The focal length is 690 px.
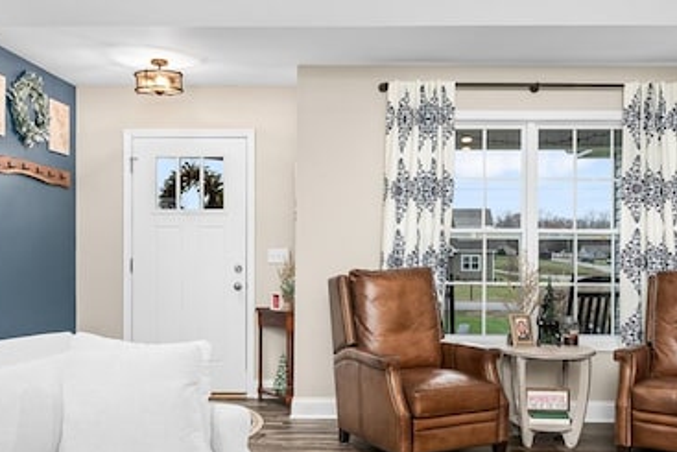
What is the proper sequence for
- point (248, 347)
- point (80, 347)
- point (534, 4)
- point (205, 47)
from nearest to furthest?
point (80, 347), point (534, 4), point (205, 47), point (248, 347)

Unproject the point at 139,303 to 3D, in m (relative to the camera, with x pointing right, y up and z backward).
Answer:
(-1.56, -0.61, -5.47)

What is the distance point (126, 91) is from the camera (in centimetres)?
551

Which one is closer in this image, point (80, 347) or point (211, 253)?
point (80, 347)

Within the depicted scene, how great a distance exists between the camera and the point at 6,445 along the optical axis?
2.15 meters

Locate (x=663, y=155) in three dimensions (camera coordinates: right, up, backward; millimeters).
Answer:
(2157, 465, -4464)

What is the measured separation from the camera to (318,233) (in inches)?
185

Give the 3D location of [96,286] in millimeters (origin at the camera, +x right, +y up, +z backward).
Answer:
(-1904, -483, -5527)

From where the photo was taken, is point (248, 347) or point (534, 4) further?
point (248, 347)

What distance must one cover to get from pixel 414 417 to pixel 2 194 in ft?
9.58

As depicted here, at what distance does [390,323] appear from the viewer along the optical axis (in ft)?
13.5

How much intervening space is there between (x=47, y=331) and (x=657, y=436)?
4.05 meters

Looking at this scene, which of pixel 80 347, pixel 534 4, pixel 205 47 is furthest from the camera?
pixel 205 47

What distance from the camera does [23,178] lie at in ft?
15.4

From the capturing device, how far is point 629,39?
398 cm

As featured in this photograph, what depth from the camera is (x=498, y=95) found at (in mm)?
4683

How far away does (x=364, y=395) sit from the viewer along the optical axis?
3.85 metres

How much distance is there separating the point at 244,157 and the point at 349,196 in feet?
3.86

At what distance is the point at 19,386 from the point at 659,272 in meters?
3.73

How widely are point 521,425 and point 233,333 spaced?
2.37 m

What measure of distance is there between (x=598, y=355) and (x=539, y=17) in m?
2.31

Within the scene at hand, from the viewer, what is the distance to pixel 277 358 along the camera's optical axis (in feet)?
17.7

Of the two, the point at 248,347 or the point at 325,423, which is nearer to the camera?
the point at 325,423
